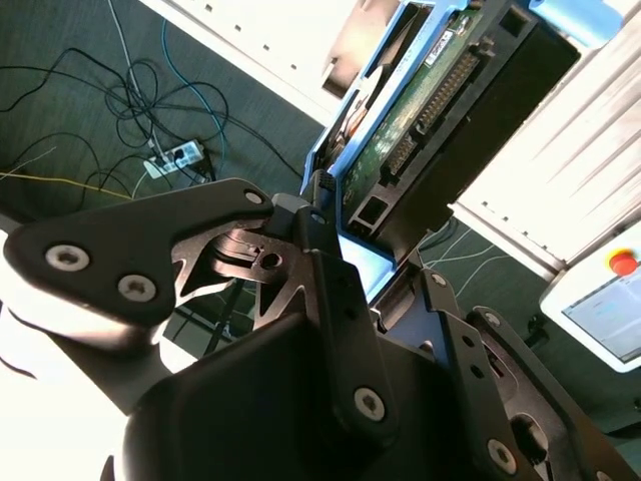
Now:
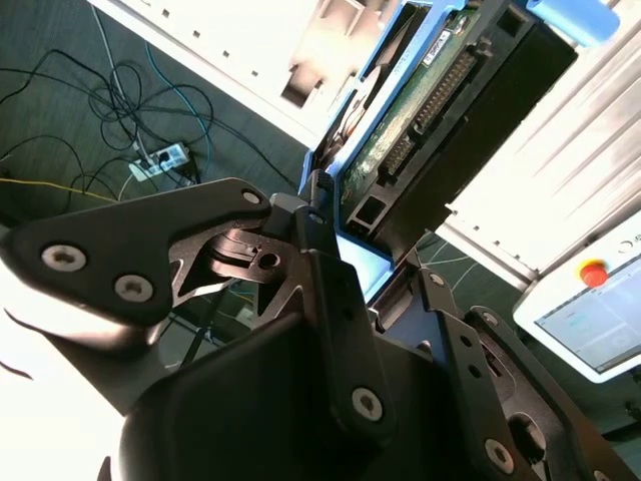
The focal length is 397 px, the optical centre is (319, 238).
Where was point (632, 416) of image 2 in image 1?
[640, 413]
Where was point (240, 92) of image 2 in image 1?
[279, 85]
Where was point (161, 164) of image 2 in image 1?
[176, 162]
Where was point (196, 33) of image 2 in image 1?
[237, 27]
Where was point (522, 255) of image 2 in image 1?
[549, 245]
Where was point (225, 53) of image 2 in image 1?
[265, 47]
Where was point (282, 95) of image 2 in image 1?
[323, 87]
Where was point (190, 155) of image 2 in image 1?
[205, 153]
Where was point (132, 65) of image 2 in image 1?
[149, 63]
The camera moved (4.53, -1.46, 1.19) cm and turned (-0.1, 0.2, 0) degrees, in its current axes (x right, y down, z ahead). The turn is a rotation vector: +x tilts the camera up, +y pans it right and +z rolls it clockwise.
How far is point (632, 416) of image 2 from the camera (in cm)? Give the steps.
Same point in image 1: (640, 413)
Lens distortion: small
Without the rotation = (640, 413) rotated by (0.1, -0.2, 0) degrees = (637, 412)
Parallax in x = 637 − 632 = 5 px, too small to triangulate
Depth by eye ≈ 186.3 cm
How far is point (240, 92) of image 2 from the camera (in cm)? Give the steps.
Same point in image 1: (279, 85)
Lens distortion: small
Without the rotation = (279, 85) rotated by (0.1, -0.2, 0) degrees = (278, 84)
Parallax in x = 278 − 240 = 38 px
Pixels from centre = 278 − 319 = -41 px
Depth = (focal length × move right − pixels from centre × move ahead) ÷ parallax = (397 × 4.53 − (-41) × 1.19) ÷ 38 = (1798.41 − (-48.79)) ÷ 38 = 1847.2 ÷ 38 = 48.6 cm
